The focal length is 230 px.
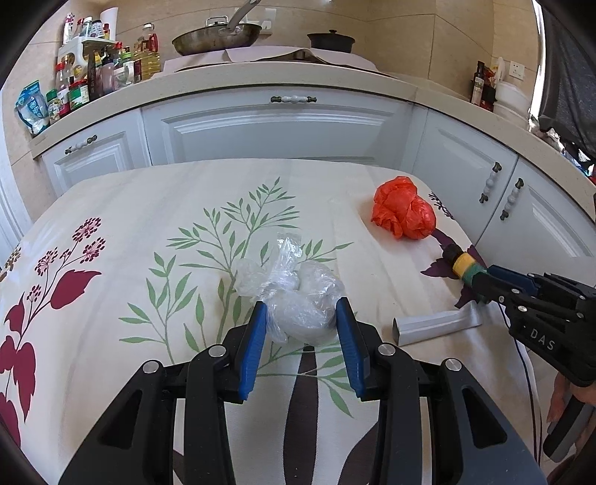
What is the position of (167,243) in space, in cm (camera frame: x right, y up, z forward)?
(-13.0, 0.7, 19.5)

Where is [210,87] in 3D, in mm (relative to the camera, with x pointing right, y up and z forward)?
(-208, 372, 396)

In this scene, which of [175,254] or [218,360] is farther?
[175,254]

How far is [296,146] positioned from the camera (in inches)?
23.06

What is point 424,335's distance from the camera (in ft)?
0.454

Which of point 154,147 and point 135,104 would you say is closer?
point 135,104

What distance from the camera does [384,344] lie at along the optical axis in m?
0.078

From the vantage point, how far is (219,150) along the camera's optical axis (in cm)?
52.7

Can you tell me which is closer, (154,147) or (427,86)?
(154,147)

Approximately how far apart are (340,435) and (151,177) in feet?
1.341

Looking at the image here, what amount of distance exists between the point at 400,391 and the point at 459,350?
0.122 m

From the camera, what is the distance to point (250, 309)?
153 millimetres

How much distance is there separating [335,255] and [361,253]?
2.5cm

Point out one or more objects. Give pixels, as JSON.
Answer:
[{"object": "clear plastic bag", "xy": [294, 294]}]

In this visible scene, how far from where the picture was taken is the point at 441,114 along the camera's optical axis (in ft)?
1.601

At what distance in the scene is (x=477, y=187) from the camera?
1.478 ft

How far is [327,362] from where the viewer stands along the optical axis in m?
0.129

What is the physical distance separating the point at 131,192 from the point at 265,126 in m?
0.379
